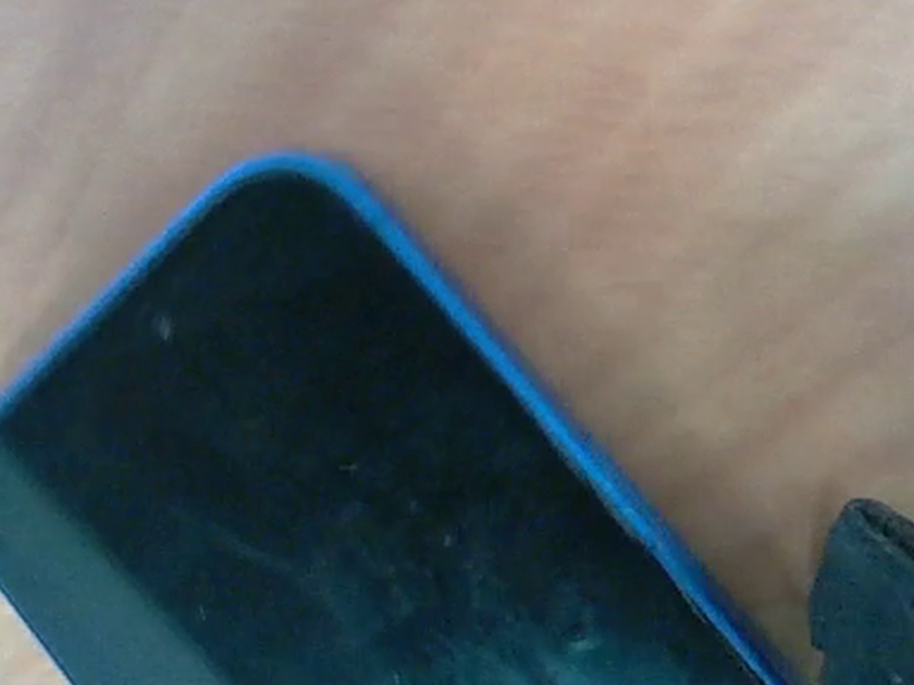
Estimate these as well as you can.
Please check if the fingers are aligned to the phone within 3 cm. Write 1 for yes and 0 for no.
1

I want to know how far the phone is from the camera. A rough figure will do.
11 cm

